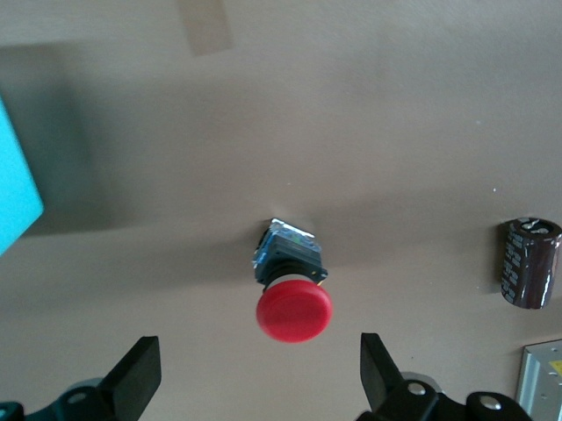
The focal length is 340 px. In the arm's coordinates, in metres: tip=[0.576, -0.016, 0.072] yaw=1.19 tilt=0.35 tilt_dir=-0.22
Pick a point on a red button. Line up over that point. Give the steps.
Red button: at (293, 311)
Where the gripper would land: (262, 331)
Offset right in the image: about 0.016 m
Offset up in the image: about 0.012 m
Image right, in the arm's axes = (cos(yaw), sin(yaw)) = (cos(1.19), sin(1.19)) = (0.372, 0.928)
Image up, in the arm's axes = (-sin(yaw), cos(yaw)) = (-0.928, 0.372)
Move = offset right * image right + offset up * image up = 0.016 * (0.372, 0.928) + 0.012 * (-0.928, 0.372) = (-0.005, 0.019) m
New position = tip + move = (0.576, -0.016) + (-0.005, 0.019) = (0.571, 0.003) m
Length of the move = sqrt((-0.005)^2 + 0.019^2) = 0.01965 m
Lined up before the move (within 0.02 m)? 0.01965 < 0.02, so yes
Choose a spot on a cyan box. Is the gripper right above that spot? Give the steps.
Cyan box: at (20, 201)
Where the gripper would land: (262, 331)
Offset right in the image: about -0.134 m
Offset up in the image: about 0.055 m
Image right, in the arm's axes = (cos(yaw), sin(yaw)) = (cos(1.19), sin(1.19)) = (0.372, 0.928)
Image up, in the arm's axes = (-sin(yaw), cos(yaw)) = (-0.928, 0.372)
Move = offset right * image right + offset up * image up = -0.134 * (0.372, 0.928) + 0.055 * (-0.928, 0.372) = (-0.101, -0.104) m
New position = tip + move = (0.576, -0.016) + (-0.101, -0.104) = (0.475, -0.120) m
Length of the move = sqrt((-0.101)^2 + (-0.104)^2) = 0.145 m
Lined up (within 0.02 m)? 0.145 >= 0.02, so no
